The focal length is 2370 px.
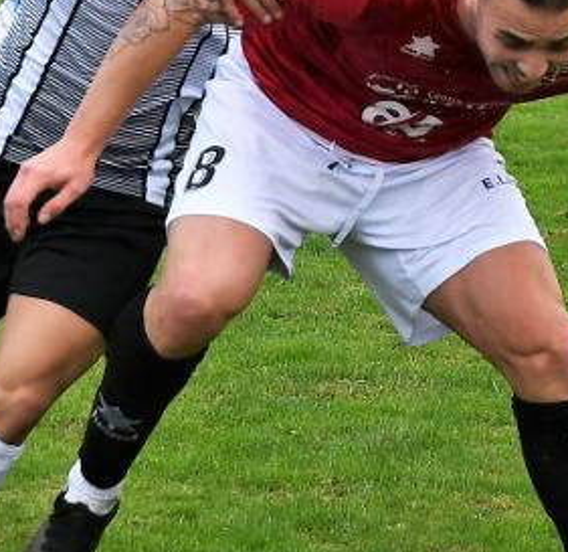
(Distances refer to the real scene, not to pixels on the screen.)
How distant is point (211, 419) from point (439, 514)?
93 cm

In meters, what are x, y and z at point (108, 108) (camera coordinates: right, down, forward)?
(-0.36, -0.34, 4.80)

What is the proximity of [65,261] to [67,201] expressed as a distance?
9.3 inches

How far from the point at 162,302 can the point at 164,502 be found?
4.02 ft

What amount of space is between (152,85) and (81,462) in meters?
0.82

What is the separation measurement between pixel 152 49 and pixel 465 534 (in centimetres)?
156

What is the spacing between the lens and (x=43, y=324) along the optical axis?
485 cm

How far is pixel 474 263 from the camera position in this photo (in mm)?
4877

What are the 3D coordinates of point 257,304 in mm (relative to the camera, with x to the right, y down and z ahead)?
(-85, 91, 7660)

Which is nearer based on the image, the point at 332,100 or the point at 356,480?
the point at 332,100

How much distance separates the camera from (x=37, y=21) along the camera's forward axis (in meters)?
5.24

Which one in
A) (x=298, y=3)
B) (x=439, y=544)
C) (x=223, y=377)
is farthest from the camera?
(x=223, y=377)

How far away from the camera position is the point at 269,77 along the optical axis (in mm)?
5039

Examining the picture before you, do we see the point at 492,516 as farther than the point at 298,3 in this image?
Yes

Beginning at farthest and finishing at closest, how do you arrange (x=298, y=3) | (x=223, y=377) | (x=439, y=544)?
(x=223, y=377)
(x=439, y=544)
(x=298, y=3)

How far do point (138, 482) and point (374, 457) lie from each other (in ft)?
2.08

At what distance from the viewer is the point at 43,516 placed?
5.75 metres

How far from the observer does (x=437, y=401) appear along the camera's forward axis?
6705 mm

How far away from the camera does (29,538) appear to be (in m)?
5.60

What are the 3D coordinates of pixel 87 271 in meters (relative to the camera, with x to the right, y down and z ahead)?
(-0.41, -0.01, 4.97)

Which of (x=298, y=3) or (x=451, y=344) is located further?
(x=451, y=344)

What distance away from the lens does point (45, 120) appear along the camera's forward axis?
17.2ft

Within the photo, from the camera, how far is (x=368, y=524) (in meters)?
5.74
